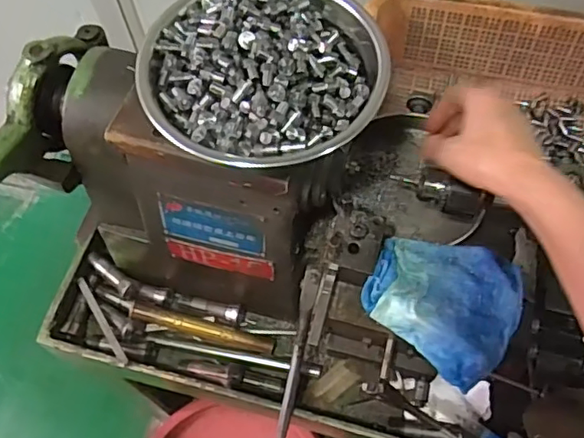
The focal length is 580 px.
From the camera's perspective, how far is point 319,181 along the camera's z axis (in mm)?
473

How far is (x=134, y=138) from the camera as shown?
17.72 inches

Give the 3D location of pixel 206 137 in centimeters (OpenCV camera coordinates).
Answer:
(-5.6, -5.4, 38.3)

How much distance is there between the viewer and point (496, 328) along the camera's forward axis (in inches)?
16.91

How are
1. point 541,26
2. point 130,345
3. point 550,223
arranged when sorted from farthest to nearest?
1. point 541,26
2. point 130,345
3. point 550,223

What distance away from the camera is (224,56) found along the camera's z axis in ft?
1.29

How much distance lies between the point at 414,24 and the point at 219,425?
2.140 ft

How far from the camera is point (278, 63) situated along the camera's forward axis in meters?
0.39

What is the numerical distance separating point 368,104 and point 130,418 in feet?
3.47

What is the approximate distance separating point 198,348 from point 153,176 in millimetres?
250

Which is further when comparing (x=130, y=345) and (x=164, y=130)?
(x=130, y=345)

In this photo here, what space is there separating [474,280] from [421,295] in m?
0.05

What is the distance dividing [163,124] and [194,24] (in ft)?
0.29

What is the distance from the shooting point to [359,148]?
58.7 cm

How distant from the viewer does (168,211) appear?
20.85 inches

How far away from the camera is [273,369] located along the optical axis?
25.62 inches

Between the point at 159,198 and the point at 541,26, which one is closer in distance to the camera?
the point at 159,198

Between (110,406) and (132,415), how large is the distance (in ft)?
0.18

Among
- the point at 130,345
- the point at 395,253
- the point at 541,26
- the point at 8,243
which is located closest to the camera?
the point at 395,253

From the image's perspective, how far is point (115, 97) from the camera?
48.9 cm

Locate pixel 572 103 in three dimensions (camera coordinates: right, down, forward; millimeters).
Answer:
(360, -148, 744)

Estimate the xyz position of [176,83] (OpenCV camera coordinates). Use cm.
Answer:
(-7.9, -9.3, 39.8)

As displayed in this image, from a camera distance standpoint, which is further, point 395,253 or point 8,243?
point 8,243
